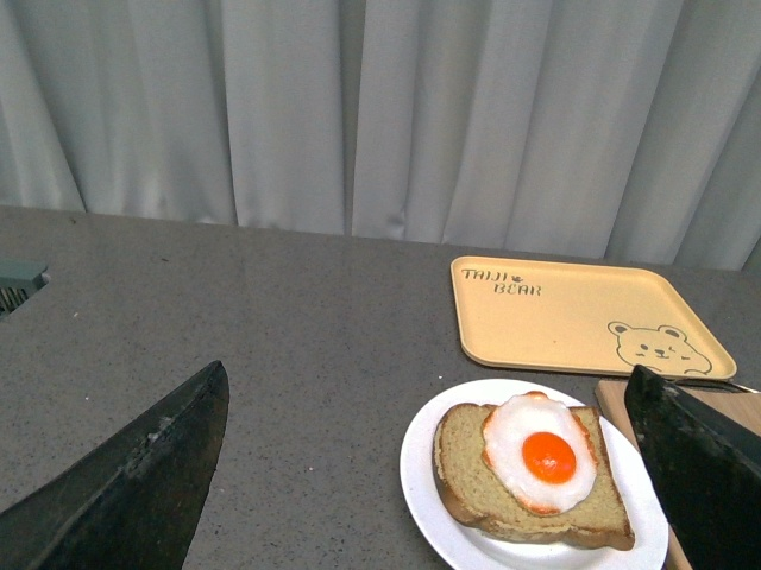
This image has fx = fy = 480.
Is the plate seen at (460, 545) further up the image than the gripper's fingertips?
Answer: no
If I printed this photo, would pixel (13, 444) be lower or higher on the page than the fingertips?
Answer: lower
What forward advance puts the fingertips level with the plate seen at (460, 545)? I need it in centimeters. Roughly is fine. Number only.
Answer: 11
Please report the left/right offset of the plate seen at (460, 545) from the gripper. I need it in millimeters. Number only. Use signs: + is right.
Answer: +45
